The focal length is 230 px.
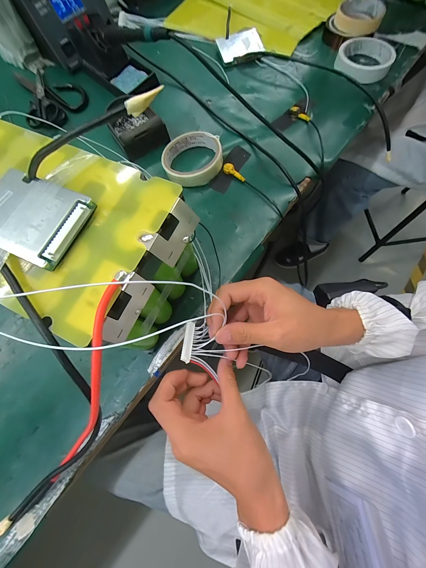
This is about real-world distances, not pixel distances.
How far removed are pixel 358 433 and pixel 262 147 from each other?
1.321ft

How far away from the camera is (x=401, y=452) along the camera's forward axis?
0.755 ft

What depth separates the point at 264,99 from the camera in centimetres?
41.0

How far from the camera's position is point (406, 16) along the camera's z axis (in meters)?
0.479

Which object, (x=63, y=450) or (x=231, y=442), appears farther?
(x=63, y=450)

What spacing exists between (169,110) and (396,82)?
39.9 cm

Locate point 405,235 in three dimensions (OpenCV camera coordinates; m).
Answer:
(0.967, -0.246, 1.170)

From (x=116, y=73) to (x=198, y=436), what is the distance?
0.577 metres

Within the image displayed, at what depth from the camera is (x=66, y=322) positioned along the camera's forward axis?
0.154 meters

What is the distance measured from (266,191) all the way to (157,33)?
0.771ft

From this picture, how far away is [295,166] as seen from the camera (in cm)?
34.8

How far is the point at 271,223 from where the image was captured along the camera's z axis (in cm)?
33.0

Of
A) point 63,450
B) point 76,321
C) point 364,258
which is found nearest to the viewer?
point 76,321

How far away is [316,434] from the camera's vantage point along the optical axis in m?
0.341

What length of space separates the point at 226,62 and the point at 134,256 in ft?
1.592

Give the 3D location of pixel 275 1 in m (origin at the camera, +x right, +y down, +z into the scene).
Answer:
(0.132, -0.596, 0.491)

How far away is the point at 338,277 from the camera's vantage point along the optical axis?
3.745ft

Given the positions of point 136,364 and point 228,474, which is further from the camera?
point 136,364

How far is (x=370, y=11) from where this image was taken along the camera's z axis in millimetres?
441

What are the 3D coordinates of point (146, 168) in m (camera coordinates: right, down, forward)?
(-0.106, -0.186, 0.374)

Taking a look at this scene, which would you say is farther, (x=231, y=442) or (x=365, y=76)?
(x=365, y=76)

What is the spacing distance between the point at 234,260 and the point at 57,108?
412mm

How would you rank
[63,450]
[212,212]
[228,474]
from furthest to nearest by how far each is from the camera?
1. [212,212]
2. [63,450]
3. [228,474]
